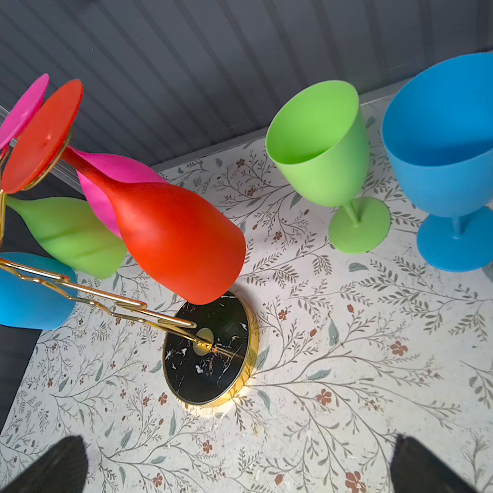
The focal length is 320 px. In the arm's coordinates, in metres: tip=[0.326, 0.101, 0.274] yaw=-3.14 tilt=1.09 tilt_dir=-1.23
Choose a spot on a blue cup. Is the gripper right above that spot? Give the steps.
Blue cup: at (458, 114)
Going straight down, the gripper lands at: (389, 464)
Error right in the image ~ 0.120 m
Error up in the image ~ 0.214 m
Image right, in the arm's axes = (cos(yaw), sin(yaw)) = (cos(-3.14), sin(-3.14)) = (-1.000, -0.002)
Image up, in the arm's axes = (-sin(yaw), cos(yaw)) = (0.002, -1.000)
Move = error right * image right + error up * image up = 0.120 * (-1.000, -0.002) + 0.214 * (0.002, -1.000) = (-0.120, -0.214) m
New position = tip + move = (0.326, 0.101) + (-0.120, -0.214) = (0.206, -0.113) m
Length of the move = sqrt((-0.120)**2 + (-0.214)**2) = 0.245 m
Lined up (within 0.02 m)? 0.245 >= 0.02, so no
